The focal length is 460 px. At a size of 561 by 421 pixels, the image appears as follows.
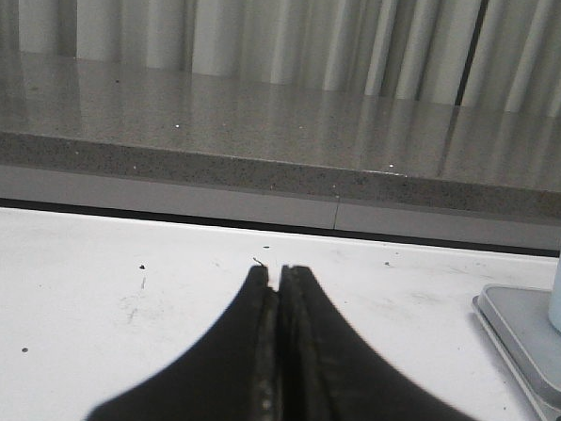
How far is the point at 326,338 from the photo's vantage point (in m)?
0.08

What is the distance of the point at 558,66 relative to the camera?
1165mm

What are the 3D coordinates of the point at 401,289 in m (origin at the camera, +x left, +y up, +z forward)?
(-0.132, -0.086, 0.506)

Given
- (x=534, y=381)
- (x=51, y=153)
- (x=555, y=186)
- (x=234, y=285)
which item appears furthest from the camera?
(x=555, y=186)

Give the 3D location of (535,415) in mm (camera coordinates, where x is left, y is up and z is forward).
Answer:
(-194, -156, 358)

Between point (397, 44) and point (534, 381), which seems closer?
point (534, 381)

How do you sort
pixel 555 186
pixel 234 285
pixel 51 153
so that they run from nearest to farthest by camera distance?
1. pixel 234 285
2. pixel 51 153
3. pixel 555 186

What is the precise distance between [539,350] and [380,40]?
2.966 feet

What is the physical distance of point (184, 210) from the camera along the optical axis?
596mm

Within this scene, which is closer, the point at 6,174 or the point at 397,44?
the point at 6,174

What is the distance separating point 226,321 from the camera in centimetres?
9.2

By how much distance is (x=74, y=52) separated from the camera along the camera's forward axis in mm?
1137

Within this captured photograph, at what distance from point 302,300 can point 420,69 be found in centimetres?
117.8

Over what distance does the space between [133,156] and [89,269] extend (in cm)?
15.2

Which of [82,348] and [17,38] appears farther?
[17,38]

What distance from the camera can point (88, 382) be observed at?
0.34 meters

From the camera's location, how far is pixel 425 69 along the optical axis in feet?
3.86

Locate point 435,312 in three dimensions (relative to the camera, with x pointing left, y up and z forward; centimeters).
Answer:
(-15.7, -10.3, 47.4)

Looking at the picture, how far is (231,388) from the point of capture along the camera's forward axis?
0.07m

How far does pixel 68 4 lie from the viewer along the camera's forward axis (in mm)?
1091

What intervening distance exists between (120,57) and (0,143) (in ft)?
2.22

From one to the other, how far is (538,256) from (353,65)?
706 mm

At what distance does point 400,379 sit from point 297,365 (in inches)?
0.79
